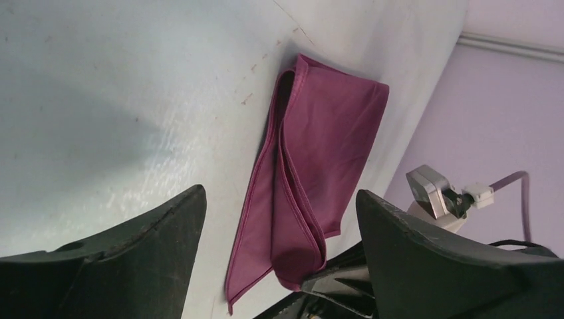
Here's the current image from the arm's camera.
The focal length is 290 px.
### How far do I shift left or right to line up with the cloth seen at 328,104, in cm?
Measured sideways from the fingers, the position of the cloth seen at 328,104 is 4.5 centimeters right.

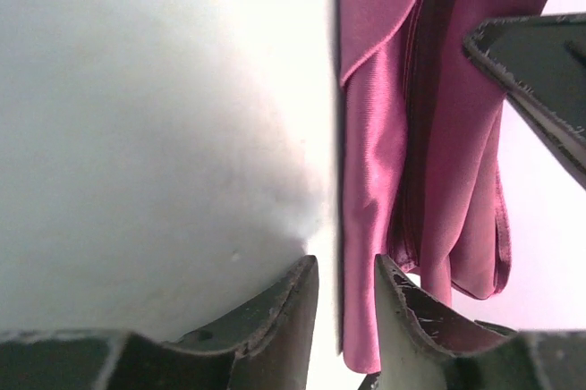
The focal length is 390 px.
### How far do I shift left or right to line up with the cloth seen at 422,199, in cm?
Measured sideways from the fingers, the position of the cloth seen at 422,199 is 4.1 centimeters right.

